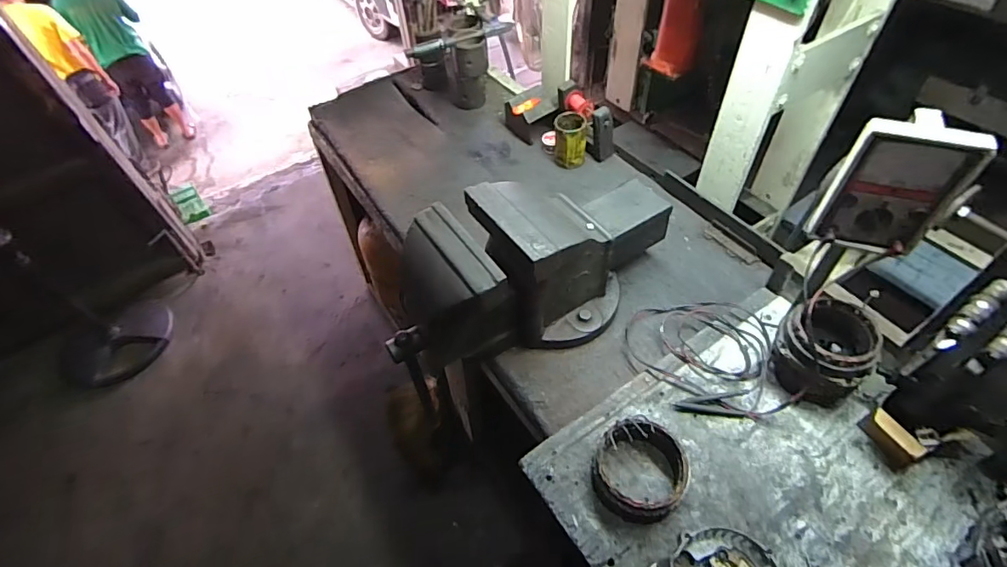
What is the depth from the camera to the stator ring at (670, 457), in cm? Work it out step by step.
Edge pixels: (640, 415), (640, 524)
Real span across the view ≈ 15.6 cm
Apparent span = 524 − 415 = 109 px
Focal length ≈ 490 px
Distance from the camera = focal length × real span ÷ apparent span = 490 × 15.6 ÷ 109 = 70.1 cm
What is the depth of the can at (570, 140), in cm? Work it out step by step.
Edge pixels: (570, 111), (570, 169)
Real span across the view ≈ 14.4 cm
Apparent span = 169 − 111 = 58 px
Distance from the camera = focal length × real span ÷ apparent span = 490 × 14.4 ÷ 58 = 121.7 cm
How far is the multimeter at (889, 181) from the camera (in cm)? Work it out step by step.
Edge pixels: (936, 109), (840, 245)
Real span across the view ≈ 21.1 cm
Apparent span = √((936 − 840)² + (245 − 109)²) = 166 px
Distance from the camera = focal length × real span ÷ apparent span = 490 × 21.1 ÷ 166 = 62.3 cm
